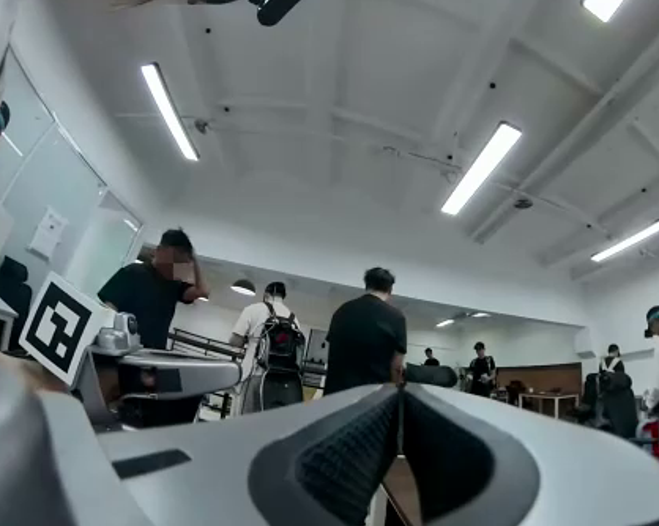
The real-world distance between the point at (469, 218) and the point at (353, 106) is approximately two hundred forty-one centimetres.
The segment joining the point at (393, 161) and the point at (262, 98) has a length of one hundred eighty-seven centimetres.
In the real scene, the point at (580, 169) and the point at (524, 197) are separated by one hundred one centimetres, point to point.
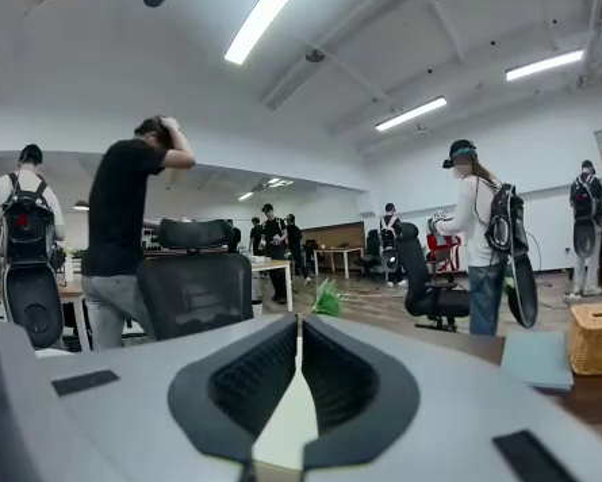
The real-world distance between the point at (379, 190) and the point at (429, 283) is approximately three hundred sixty-two centimetres.
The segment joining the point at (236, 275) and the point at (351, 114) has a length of three hundred eighty-six centimetres.
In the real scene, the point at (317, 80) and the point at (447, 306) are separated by three hundred thirty-seven centimetres, point to point.
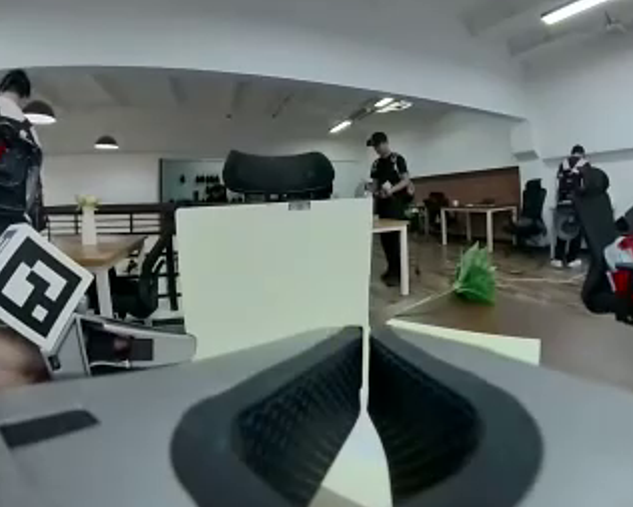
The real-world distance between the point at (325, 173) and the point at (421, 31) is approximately three hundred twenty centimetres.
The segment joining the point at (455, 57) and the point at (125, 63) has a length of three hundred sixty-eight centimetres.
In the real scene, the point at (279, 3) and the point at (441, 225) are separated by four hundred sixty centimetres, point to point.
